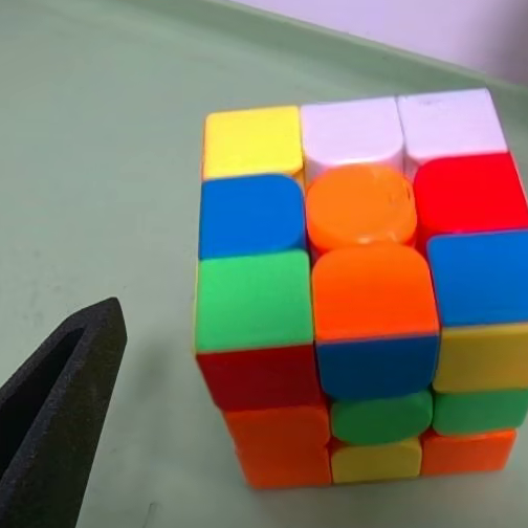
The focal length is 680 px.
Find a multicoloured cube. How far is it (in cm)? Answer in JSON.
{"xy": [380, 306], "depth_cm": 10.3}
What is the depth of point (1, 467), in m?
0.087
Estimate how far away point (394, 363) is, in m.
0.106
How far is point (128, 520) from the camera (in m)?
0.147
